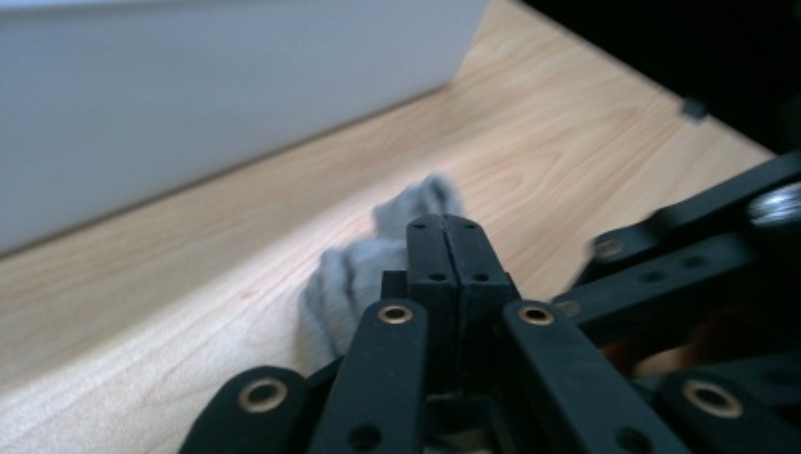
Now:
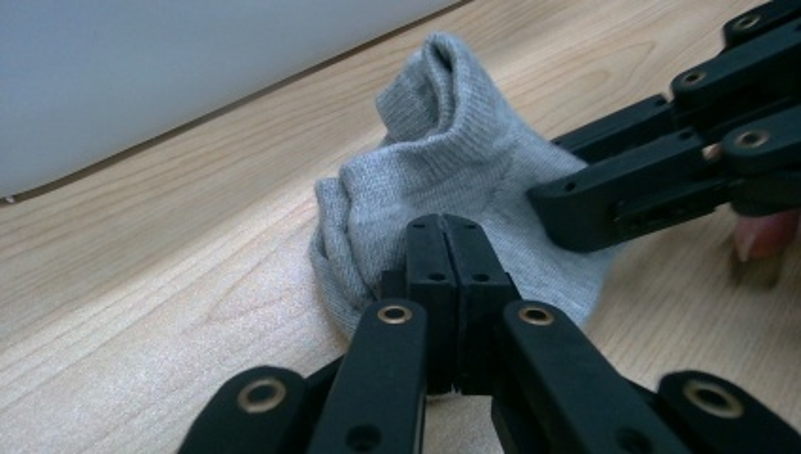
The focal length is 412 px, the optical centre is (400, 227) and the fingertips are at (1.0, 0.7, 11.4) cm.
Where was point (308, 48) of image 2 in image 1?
[263, 142]
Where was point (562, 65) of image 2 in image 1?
[484, 167]
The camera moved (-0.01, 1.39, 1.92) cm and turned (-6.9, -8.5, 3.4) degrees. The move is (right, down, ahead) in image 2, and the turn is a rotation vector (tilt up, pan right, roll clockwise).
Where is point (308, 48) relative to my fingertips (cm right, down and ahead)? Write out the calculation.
In image 1: (263, 142)
Lens distortion: small
Corrected for the turn = (263, 142) rotated by (6.9, 8.5, -3.4) degrees = (319, 100)
Disparity in y = 100 − 48 = 52 px
Pixels from centre = 100 − 227 = -127 px
Depth = (focal length × move down − pixels from centre × move ahead) / disparity = (412 × 1.39 − (-127) × 1.92) / 52 = (572.68 − (-243.84)) / 52 = 816.52 / 52 = 15.7 cm
Right of the camera = (x − centre x) × depth / focal length = (308 − 400) × 15.7 / 412 = -3.5 cm
Down from the camera = (y − centre y) × depth / focal length = (48 − 227) × 15.7 / 412 = -6.8 cm
From the fingertips = (right, down, depth) − fingertips = (-3.5, -6.8, 15.7) − (1.0, 0.7, 11.4) = (-4.5, -7.5, 4.3) cm
Between the fingers? no
